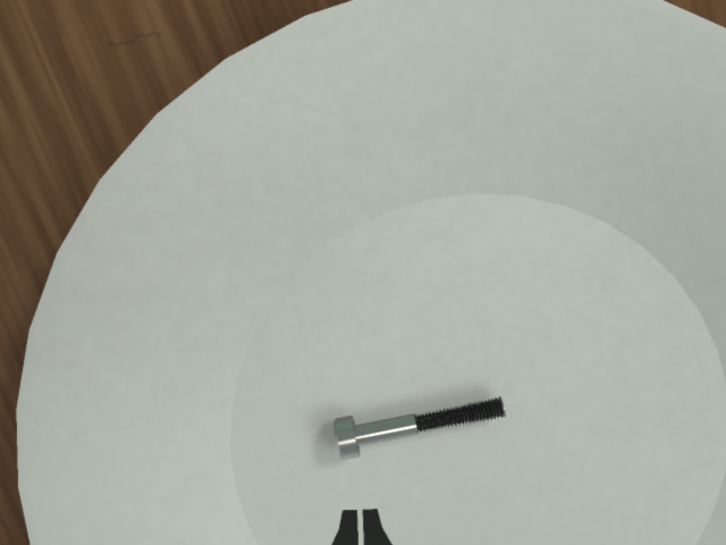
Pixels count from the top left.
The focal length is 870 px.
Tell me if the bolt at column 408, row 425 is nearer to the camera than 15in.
yes

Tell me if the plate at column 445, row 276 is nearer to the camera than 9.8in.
yes

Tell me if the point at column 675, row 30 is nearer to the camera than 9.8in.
yes

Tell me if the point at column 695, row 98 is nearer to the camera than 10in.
yes

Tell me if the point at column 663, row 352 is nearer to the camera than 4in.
no

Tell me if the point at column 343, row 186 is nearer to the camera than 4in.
no

